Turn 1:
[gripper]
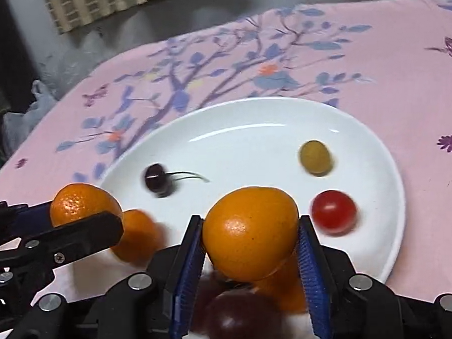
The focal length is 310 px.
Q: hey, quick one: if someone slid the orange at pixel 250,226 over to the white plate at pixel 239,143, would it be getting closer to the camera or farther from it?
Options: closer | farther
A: farther
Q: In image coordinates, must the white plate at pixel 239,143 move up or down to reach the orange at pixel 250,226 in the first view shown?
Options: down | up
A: down
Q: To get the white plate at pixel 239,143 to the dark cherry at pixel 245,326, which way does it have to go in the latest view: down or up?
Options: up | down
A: down
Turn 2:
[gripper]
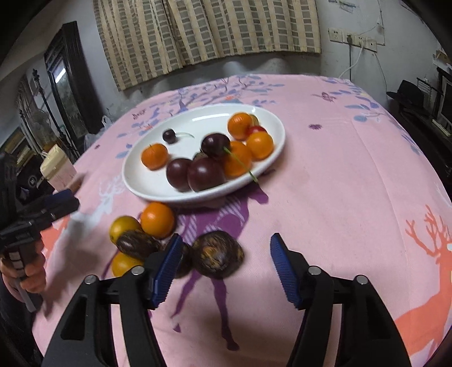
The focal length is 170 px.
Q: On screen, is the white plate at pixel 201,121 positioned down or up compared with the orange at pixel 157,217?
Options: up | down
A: up
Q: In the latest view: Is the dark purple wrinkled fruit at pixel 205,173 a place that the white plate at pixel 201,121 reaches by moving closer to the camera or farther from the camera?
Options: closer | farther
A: closer
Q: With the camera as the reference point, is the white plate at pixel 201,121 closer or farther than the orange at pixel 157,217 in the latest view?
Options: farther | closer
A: farther
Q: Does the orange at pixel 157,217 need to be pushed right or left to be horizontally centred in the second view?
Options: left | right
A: right
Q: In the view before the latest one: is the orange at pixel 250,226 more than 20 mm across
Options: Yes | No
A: Yes
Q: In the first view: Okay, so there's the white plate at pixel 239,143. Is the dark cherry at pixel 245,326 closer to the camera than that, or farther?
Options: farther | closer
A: closer
